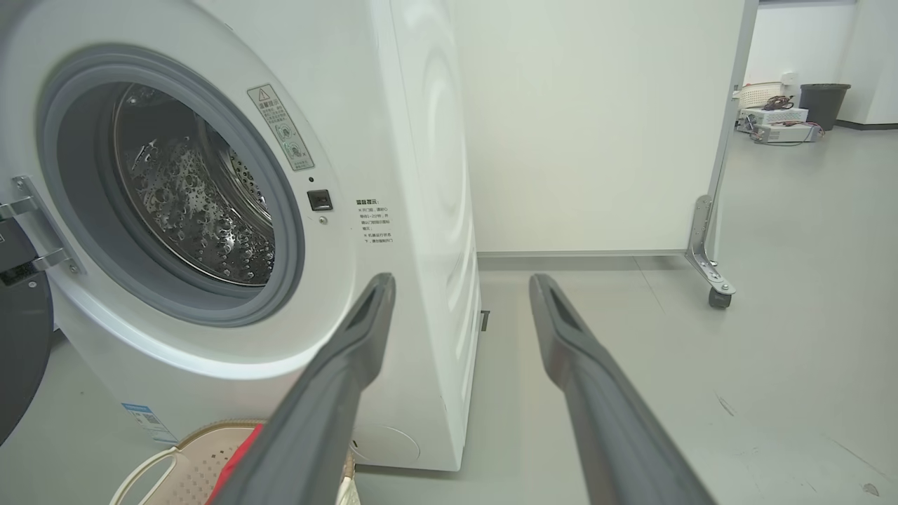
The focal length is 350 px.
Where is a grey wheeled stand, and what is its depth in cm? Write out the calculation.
Pixel: (697, 254)
Endpoints: (694, 209), (719, 307)
Size in pixels = √((719 − 694)² + (307 − 209)²) = 101 px
Physical size ≈ 24.6 cm
Depth = focal length × physical size / size in pixels = 350 × 24.6 / 101 = 85.2 cm
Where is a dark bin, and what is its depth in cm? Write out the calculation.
Pixel: (821, 95)
Endpoints: (822, 127), (825, 83)
Size in pixels = √((825 − 822)² + (127 − 83)²) = 44 px
Physical size ≈ 25.6 cm
Depth = focal length × physical size / size in pixels = 350 × 25.6 / 44 = 203.6 cm
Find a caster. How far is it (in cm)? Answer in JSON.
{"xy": [718, 300], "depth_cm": 79.0}
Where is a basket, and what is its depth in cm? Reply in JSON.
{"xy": [200, 454], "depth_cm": 48.2}
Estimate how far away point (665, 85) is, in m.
0.727
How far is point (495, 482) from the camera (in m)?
0.516
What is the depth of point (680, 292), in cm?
87.1
